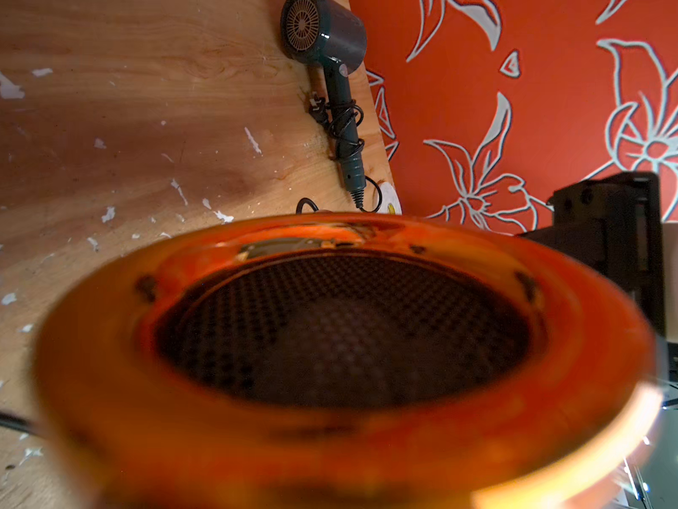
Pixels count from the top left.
larger camera distance the surface at (181, 104) or the dark hair dryer at (327, 39)	The dark hair dryer at (327, 39).
depth at the surface at (640, 93)	0.469 metres.
the surface at (630, 239) or the surface at (200, 200) farther away	The surface at (200, 200).
camera range to the surface at (622, 93)	0.478 metres.
the surface at (62, 285) depth (from camera)	0.171 metres.
measured depth of the surface at (203, 210)	0.250 metres.
